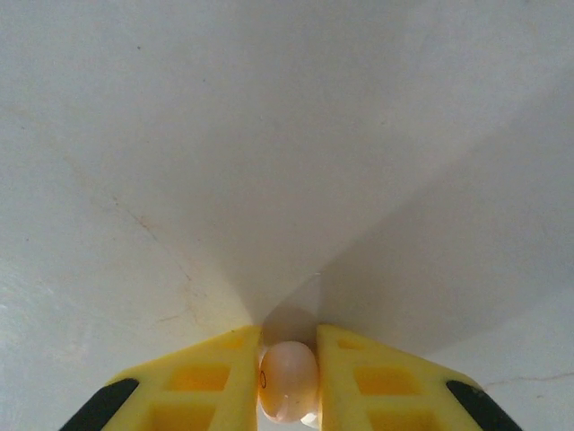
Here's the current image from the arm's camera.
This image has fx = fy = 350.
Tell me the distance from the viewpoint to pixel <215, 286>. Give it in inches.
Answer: About 3.4in
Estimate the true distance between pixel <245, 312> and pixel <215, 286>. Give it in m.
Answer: About 0.010m
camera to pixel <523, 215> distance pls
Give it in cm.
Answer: About 7.2cm
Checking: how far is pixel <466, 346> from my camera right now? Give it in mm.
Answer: About 89mm
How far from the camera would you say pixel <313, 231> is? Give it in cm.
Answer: About 7.7cm
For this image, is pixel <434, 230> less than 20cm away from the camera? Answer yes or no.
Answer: Yes
